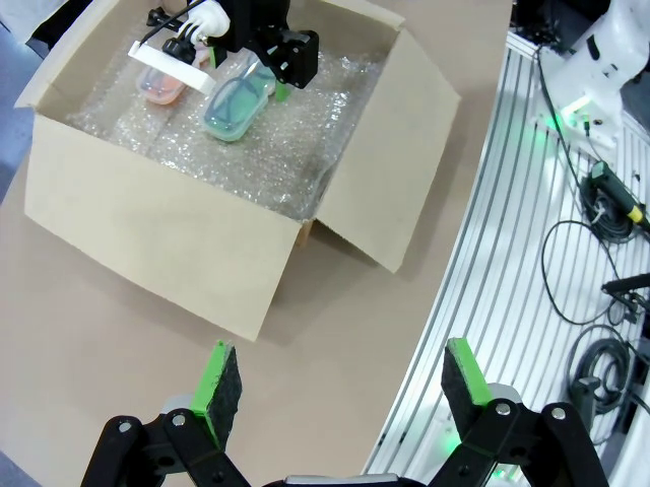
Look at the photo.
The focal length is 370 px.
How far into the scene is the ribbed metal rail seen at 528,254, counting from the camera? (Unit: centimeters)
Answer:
58.1 centimeters
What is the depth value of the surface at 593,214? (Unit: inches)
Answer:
23.5 inches
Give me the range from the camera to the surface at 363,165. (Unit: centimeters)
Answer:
32.6 centimeters
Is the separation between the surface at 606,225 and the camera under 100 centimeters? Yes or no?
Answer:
yes
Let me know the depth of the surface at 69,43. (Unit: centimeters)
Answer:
33.4 centimeters
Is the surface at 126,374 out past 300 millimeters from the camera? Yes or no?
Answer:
yes
